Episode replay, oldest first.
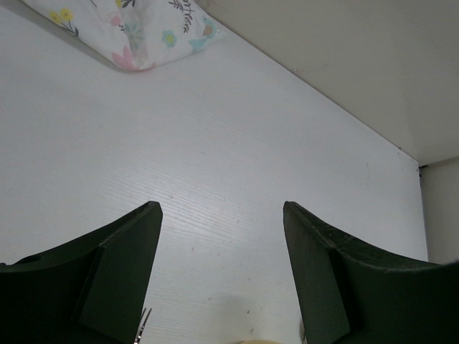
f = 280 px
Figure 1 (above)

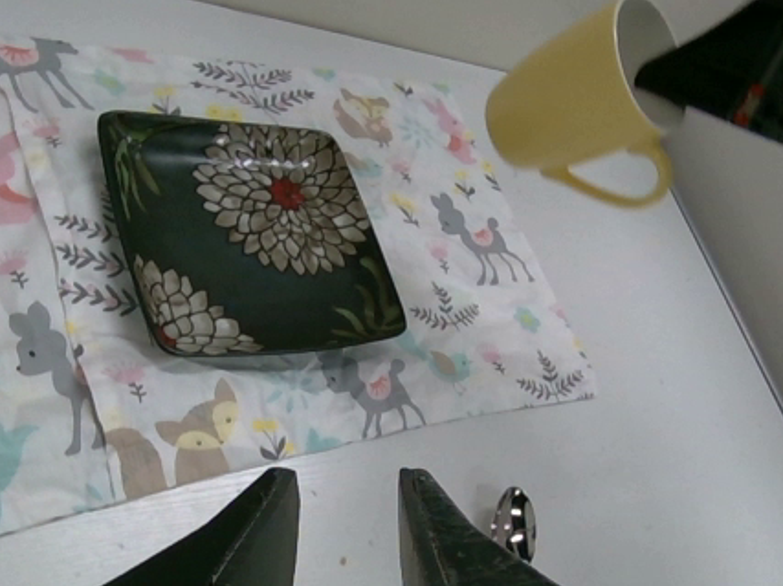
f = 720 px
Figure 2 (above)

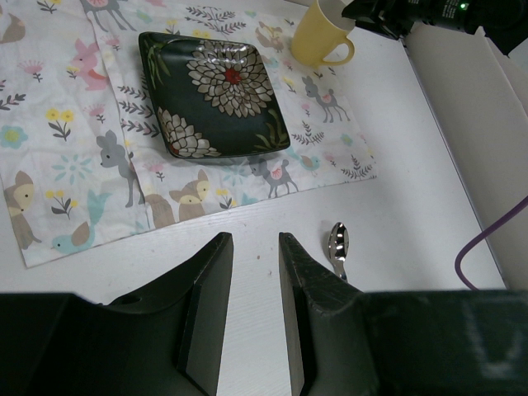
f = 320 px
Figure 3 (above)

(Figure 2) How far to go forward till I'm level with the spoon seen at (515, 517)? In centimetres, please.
17.0 centimetres
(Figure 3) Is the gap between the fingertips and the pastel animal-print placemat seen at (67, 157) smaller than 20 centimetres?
no
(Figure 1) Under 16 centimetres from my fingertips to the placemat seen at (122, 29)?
no
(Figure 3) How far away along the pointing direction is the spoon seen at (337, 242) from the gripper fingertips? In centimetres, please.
17.1 centimetres
